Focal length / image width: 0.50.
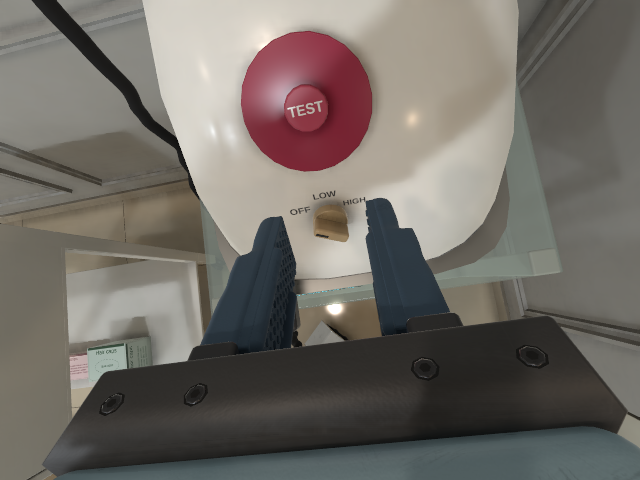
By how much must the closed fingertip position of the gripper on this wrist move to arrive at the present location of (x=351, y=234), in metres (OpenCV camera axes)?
(0.023, -0.002, 0.133)

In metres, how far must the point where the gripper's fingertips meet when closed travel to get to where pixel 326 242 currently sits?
0.14

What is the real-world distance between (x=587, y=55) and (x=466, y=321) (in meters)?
0.86

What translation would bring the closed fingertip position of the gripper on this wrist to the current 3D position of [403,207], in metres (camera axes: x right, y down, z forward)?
(0.064, -0.024, 0.117)

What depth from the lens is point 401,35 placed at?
0.21 m

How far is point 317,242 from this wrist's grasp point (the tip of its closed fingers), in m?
0.14

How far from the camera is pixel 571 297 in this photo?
2.453 ft

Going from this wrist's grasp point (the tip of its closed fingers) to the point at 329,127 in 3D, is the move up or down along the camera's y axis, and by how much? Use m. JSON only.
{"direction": "up", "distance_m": 0.076}

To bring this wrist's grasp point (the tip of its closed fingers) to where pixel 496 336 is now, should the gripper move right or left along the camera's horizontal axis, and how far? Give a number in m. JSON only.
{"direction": "right", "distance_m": 0.028}

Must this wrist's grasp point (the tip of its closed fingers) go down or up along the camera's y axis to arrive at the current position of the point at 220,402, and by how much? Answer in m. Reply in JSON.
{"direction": "down", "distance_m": 0.033}

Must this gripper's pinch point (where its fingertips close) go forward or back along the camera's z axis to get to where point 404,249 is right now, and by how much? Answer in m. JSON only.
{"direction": "back", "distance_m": 0.048}

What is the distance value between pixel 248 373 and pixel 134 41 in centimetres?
75.7

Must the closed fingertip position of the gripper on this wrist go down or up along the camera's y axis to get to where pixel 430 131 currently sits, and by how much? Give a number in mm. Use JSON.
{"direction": "up", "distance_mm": 75}

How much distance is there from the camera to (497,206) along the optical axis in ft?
1.19

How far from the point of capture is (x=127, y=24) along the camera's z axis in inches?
22.73

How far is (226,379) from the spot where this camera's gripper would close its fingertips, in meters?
0.10

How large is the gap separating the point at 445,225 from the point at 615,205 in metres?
0.50

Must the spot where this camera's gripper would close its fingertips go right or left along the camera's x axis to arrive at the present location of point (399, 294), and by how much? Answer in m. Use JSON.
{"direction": "right", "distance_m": 0.018}

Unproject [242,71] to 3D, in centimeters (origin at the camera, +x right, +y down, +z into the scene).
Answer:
(-5.2, -11.3, 22.1)

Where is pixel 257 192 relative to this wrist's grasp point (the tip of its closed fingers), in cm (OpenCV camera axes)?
(-5.5, -3.6, 11.2)
